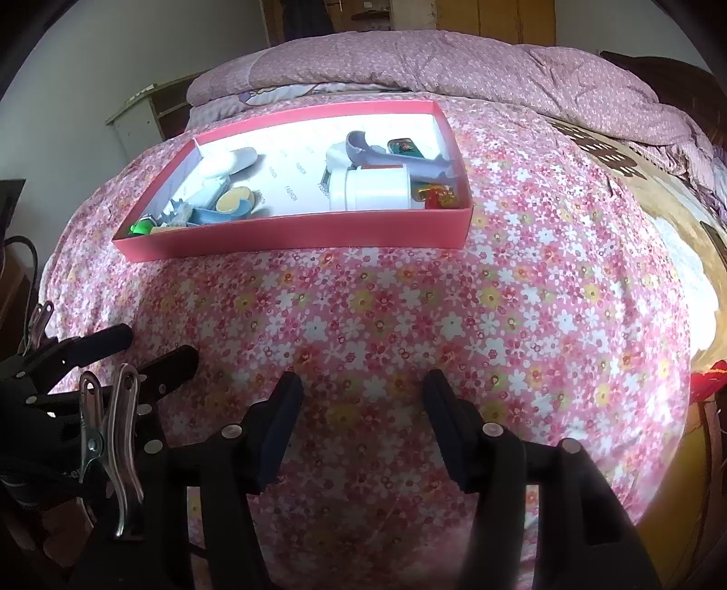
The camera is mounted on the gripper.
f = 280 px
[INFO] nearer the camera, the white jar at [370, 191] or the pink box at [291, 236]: white jar
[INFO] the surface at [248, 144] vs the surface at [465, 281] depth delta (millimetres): 114
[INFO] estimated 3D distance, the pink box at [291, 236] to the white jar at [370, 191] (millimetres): 54
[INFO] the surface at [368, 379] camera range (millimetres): 126
